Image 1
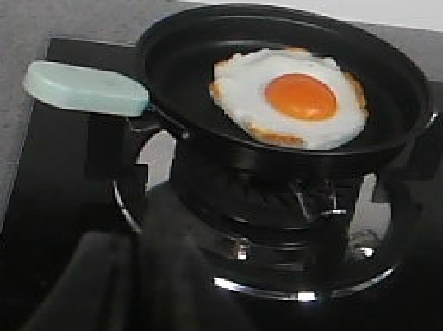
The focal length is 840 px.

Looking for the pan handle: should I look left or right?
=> left
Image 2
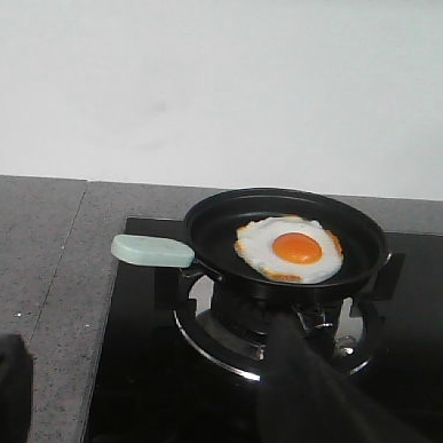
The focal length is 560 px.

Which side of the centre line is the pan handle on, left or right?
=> left
